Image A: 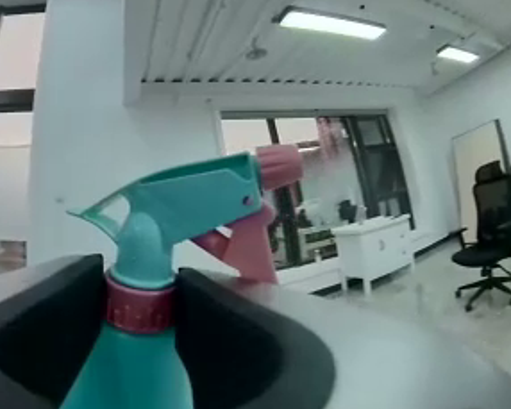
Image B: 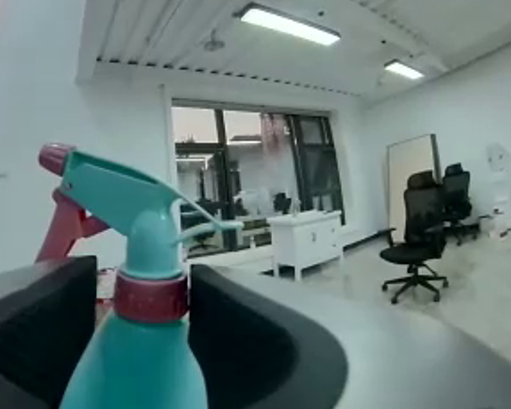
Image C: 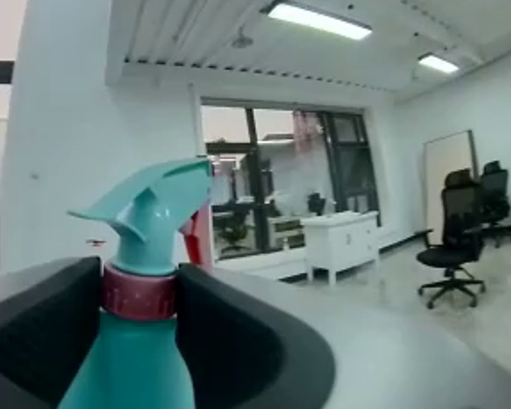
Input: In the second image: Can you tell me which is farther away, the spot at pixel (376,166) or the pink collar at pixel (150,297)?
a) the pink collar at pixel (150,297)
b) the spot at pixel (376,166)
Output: b
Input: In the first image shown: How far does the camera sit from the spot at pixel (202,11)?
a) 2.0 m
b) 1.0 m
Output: a
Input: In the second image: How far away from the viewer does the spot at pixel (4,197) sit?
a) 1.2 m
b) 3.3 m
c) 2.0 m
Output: c
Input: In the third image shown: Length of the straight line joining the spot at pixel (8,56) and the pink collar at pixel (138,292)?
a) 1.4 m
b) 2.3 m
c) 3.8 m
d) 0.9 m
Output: c
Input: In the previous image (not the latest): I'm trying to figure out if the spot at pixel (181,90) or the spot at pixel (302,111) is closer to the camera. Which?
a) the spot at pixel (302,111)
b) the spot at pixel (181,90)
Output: b
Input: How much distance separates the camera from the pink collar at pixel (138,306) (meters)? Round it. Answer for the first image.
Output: 0.1 m
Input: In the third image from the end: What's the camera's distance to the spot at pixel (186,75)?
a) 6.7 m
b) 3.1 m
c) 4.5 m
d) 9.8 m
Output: b
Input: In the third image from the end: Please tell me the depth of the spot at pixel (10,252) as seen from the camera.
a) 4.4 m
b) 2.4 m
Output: b
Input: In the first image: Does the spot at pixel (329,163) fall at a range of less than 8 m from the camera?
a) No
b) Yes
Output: b
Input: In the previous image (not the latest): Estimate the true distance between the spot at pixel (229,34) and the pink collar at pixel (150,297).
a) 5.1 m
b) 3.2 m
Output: b
